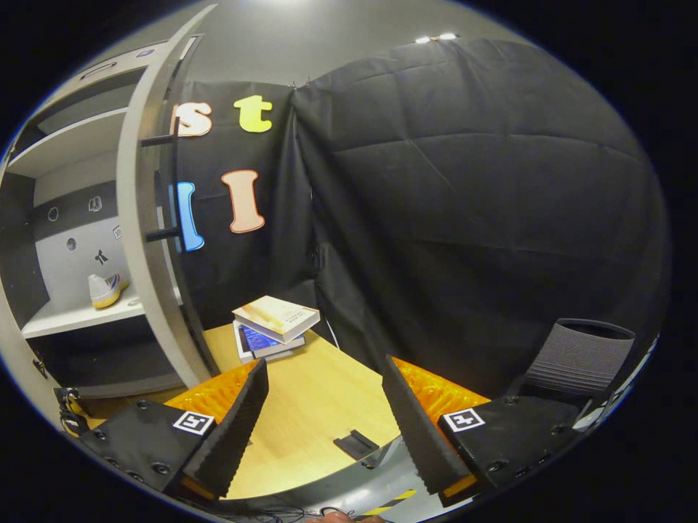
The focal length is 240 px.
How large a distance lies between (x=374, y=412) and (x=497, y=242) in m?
0.609

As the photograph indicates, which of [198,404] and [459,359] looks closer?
[198,404]

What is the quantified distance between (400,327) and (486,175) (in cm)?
71.2

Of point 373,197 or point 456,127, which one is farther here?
point 373,197

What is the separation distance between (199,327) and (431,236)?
69.8 cm

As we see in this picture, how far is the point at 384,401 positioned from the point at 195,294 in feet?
2.672

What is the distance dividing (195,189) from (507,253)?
1117 mm

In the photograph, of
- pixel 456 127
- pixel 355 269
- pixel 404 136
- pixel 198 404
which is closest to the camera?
pixel 198 404

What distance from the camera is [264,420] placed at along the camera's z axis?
1.287ft

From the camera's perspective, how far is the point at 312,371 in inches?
23.25

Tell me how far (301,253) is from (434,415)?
1090 mm

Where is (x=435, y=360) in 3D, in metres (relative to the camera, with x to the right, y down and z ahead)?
(0.360, 0.444, 0.809)

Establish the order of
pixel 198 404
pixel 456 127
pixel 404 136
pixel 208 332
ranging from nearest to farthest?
pixel 198 404, pixel 456 127, pixel 404 136, pixel 208 332

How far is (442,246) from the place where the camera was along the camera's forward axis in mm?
706

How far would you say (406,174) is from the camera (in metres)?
0.709

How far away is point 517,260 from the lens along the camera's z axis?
1.814 feet

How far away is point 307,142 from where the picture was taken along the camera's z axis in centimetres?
99.2

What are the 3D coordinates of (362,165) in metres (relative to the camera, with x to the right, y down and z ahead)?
(0.058, -0.404, 0.800)

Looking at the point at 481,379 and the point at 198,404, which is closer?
the point at 198,404

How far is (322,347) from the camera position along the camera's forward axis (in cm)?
70.3

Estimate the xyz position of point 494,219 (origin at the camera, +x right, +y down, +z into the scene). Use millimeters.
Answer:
(427, -140, 569)

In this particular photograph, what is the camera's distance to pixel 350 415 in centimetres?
43.0

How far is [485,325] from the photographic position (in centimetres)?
65.9
